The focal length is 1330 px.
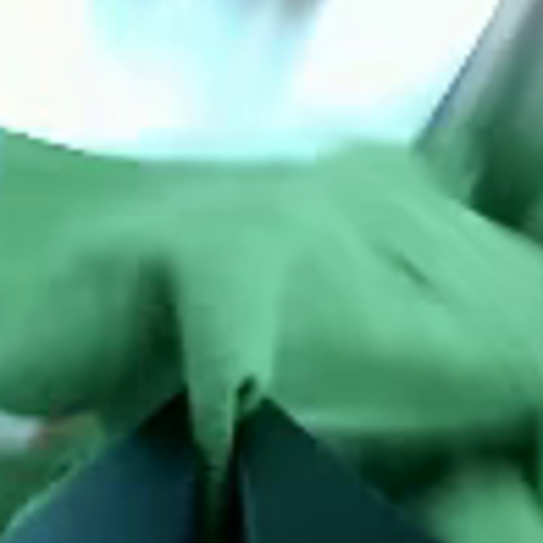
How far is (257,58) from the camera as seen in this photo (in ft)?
2.16

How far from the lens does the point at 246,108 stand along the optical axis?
0.64 m

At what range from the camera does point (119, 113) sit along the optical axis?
22.97 inches

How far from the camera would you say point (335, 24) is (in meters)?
0.68

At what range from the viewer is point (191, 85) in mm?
637
